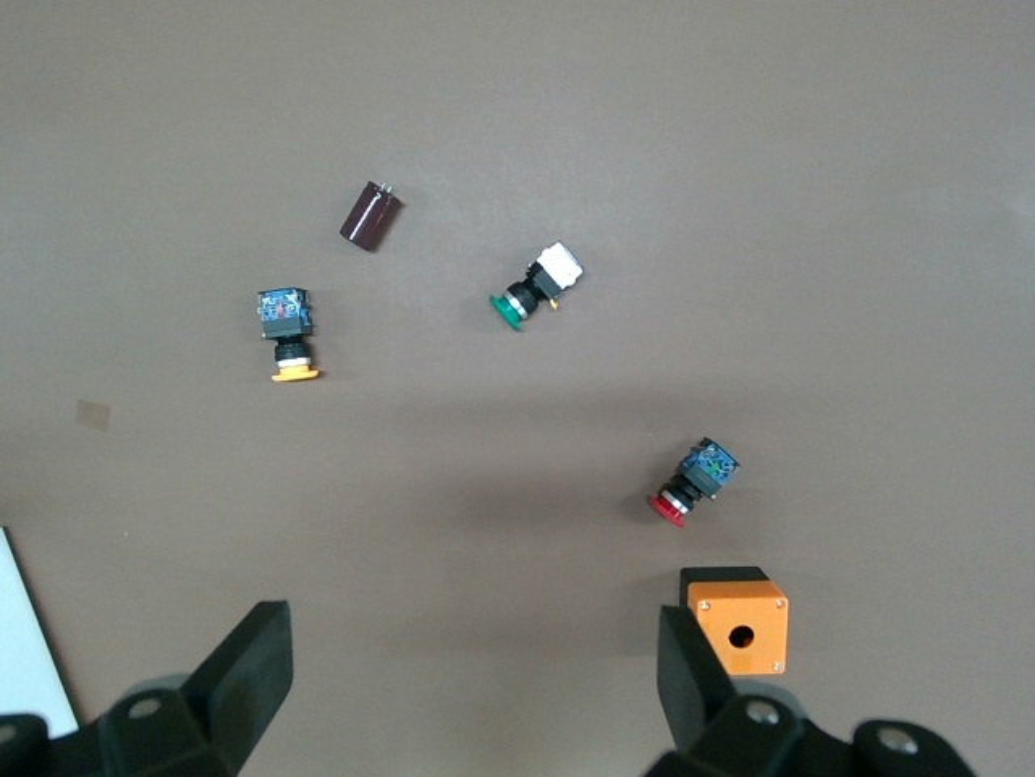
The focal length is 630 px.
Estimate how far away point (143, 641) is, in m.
0.606
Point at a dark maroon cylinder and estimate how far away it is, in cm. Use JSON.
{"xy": [375, 209], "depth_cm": 51.7}
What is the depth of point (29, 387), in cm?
56.9
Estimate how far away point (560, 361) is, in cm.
55.9
